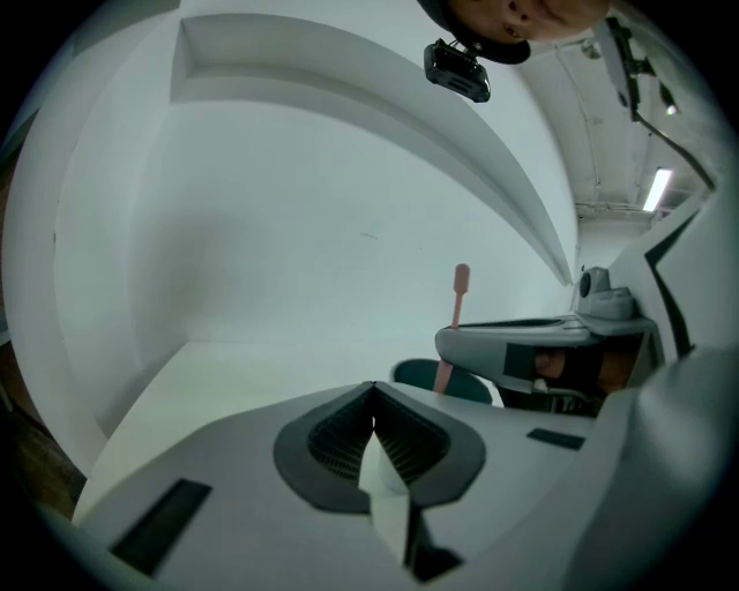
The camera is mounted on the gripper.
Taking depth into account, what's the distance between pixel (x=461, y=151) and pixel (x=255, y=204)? 72.2 centimeters
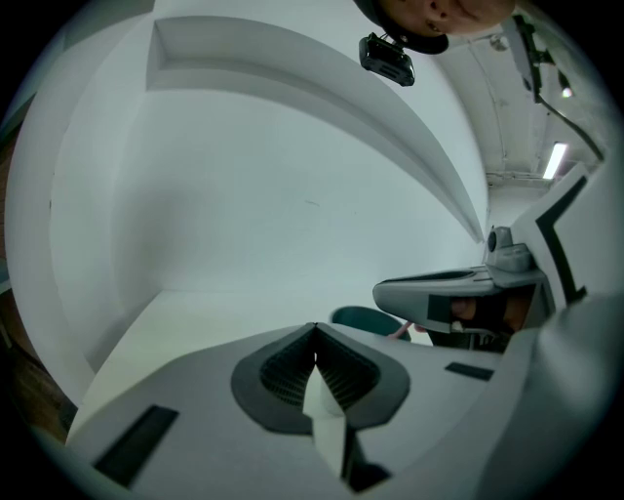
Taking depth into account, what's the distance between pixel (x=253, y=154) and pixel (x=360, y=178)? 37.3 centimeters
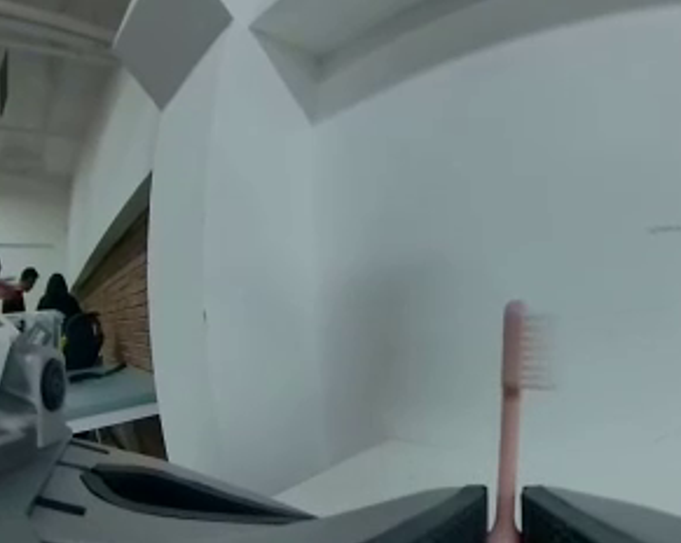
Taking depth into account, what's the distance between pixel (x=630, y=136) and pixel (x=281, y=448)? 70.4 centimeters
